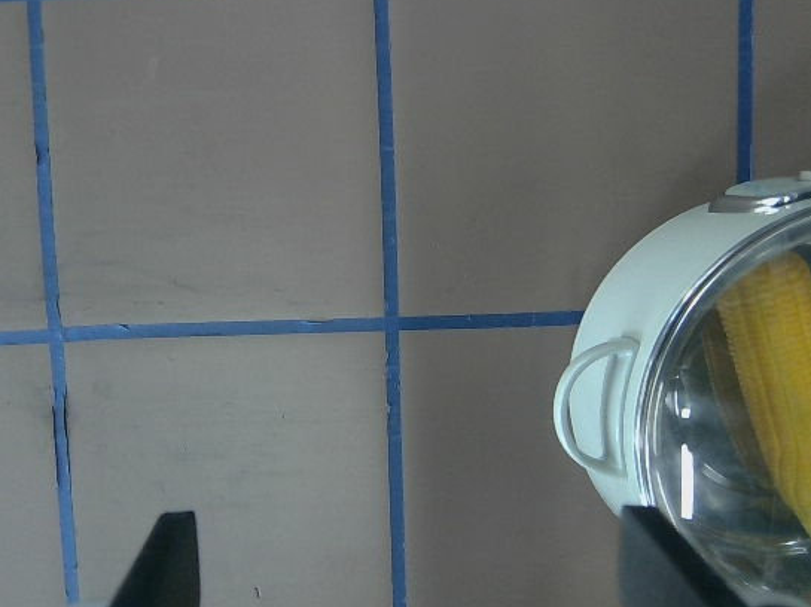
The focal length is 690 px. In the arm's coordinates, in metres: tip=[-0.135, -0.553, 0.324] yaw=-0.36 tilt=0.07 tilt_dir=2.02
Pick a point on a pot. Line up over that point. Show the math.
Pot: at (630, 304)
Where the gripper would land: (390, 332)
Offset right in the image ~ 0.134 m
Offset up in the image ~ 0.028 m
Image right, in the arm's axes = (cos(yaw), sin(yaw)) = (cos(-0.36), sin(-0.36)) = (0.936, -0.352)
Image up, in the arm's axes = (-sin(yaw), cos(yaw)) = (0.352, 0.936)
Move = offset right * image right + offset up * image up = 0.134 * (0.936, -0.352) + 0.028 * (0.352, 0.936) = (0.135, -0.021) m
New position = tip + move = (-0.135, -0.553) + (0.135, -0.021) = (0.000, -0.574) m
Length of the move = sqrt(0.135**2 + (-0.021)**2) = 0.137 m
Lined up to begin with (within 0.02 m)? 0.137 >= 0.02, so no
